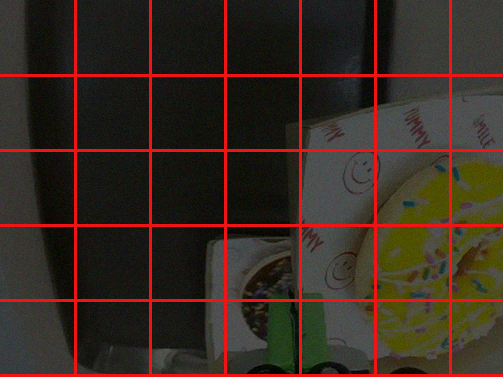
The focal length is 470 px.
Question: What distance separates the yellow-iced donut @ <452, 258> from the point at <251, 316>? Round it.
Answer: 26 centimetres

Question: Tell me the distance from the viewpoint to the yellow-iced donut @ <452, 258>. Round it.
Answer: 17 centimetres

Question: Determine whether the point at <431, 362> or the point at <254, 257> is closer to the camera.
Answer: the point at <431, 362>

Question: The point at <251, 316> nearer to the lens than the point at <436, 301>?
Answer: no

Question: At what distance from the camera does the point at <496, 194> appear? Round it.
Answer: 16 centimetres

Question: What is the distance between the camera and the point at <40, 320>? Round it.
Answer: 44 centimetres

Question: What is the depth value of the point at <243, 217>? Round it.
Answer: 40 centimetres

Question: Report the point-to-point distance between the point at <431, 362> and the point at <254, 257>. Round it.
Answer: 21 centimetres

